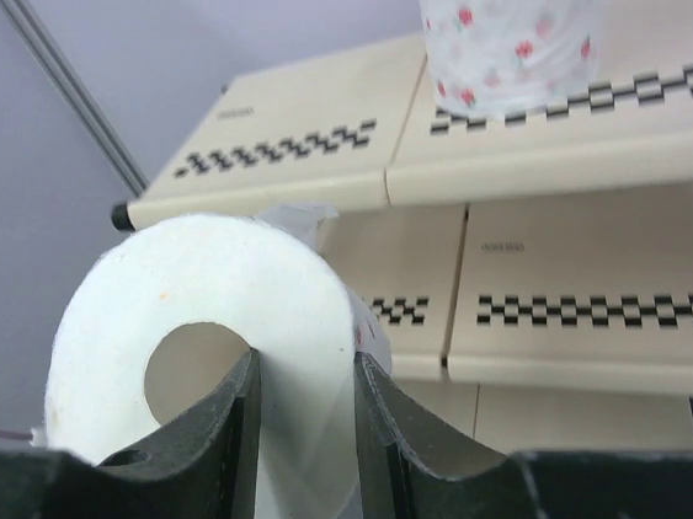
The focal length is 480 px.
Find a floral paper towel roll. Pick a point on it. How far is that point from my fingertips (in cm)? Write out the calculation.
Where the fingertips would meet: at (309, 363), depth ≈ 14.9 cm
Floral paper towel roll: at (502, 55), depth ≈ 29.0 cm
Ahead = object depth - fingertip depth = 29.0 - 14.9 = 14.1 cm
Right of the fingertips ≈ 11.6 cm
Down from the fingertips ≈ -16.7 cm
Total distance = √(ahead² + right² + down²) = √(14.1² + 11.6² + (-16.7)²) = 24.7 cm
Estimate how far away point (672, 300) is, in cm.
40.7
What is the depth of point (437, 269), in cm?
52.8
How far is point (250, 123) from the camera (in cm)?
45.4
